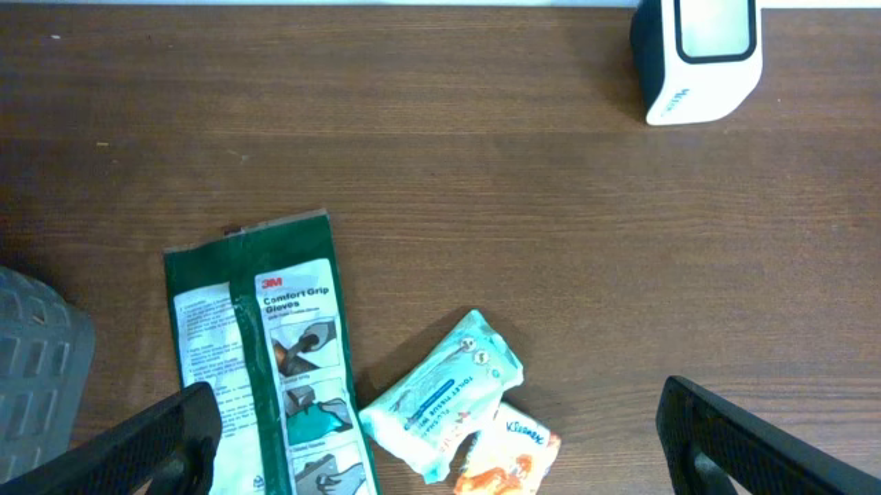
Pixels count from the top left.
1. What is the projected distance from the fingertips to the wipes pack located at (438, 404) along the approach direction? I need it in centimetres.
16.7 cm
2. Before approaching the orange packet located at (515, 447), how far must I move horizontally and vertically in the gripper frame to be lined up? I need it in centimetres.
Right by 5.4 cm, then down by 20.2 cm
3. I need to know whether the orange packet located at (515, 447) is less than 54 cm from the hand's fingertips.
Yes
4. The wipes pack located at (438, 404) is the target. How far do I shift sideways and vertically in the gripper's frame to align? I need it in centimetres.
Left by 0.2 cm, then down by 16.9 cm
